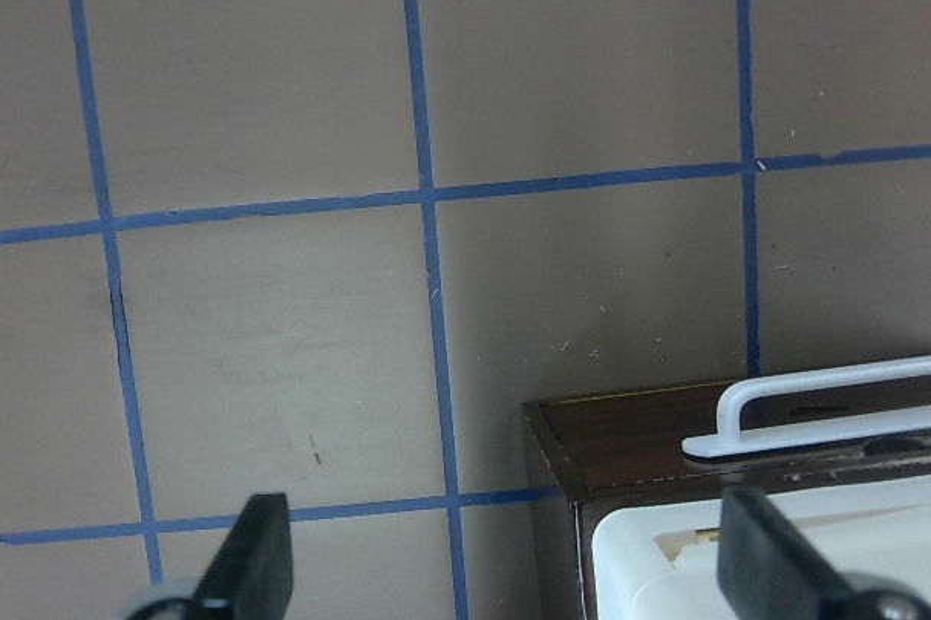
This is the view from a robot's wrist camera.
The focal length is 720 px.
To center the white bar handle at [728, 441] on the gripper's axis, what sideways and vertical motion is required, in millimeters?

Move 130 millimeters right and 68 millimeters down.

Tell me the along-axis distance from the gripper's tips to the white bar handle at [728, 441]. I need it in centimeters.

Roughly 21.5 centimeters ahead of the tips.

